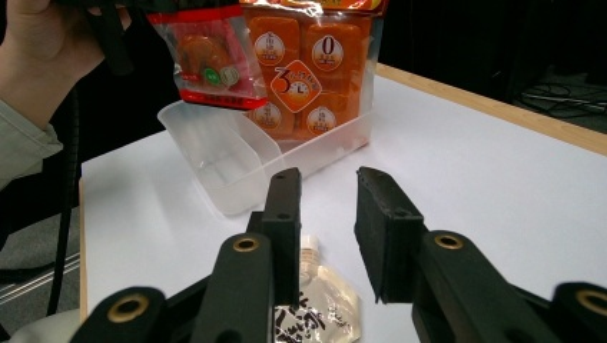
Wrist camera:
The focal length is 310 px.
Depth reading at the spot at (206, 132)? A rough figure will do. About 0.41 m.
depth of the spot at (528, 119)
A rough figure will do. About 0.42 m.
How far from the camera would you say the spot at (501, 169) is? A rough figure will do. About 0.33 m.
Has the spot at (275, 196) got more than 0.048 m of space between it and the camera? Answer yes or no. Yes.
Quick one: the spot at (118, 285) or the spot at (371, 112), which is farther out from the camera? The spot at (371, 112).
